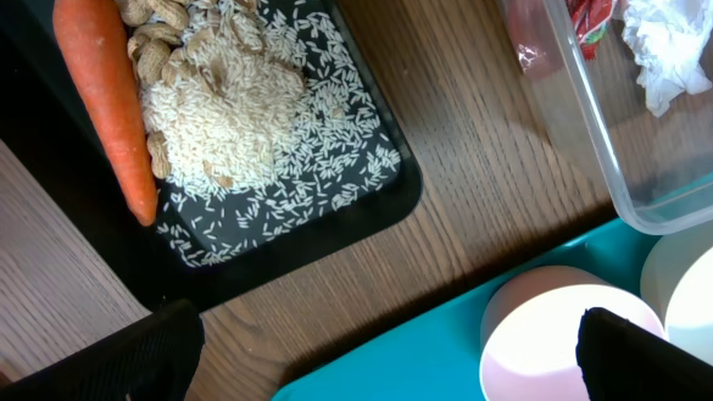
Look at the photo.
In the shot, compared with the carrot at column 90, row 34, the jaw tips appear lower.
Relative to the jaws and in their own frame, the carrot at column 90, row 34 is 0.152 meters to the left, 0.052 meters up and 0.139 meters forward.
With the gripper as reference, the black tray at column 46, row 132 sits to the left.
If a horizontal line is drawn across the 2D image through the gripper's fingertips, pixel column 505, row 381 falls below it.
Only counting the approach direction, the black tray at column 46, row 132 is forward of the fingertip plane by 0.143 meters.
